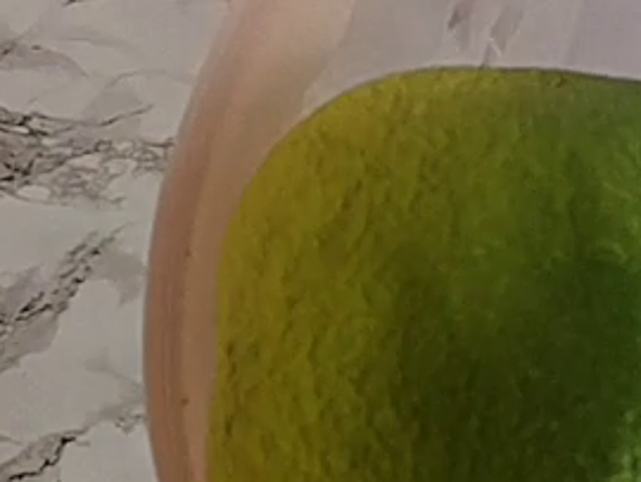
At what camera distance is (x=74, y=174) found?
12.16 inches

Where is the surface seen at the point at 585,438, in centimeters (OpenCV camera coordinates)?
(2.4, 1.8, 6.8)

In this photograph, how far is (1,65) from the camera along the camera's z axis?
12.20 inches

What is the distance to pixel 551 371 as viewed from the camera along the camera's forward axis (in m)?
0.069

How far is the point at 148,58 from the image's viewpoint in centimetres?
37.0

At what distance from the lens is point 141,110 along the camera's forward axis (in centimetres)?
35.0

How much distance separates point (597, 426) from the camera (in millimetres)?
68

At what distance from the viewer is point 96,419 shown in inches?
10.32

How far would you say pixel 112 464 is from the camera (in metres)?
0.258

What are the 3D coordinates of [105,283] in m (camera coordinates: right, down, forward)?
(-0.081, 0.015, 0.294)

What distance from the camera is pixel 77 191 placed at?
306mm

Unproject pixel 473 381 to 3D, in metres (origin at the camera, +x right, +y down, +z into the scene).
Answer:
(0.014, 0.013, 0.071)
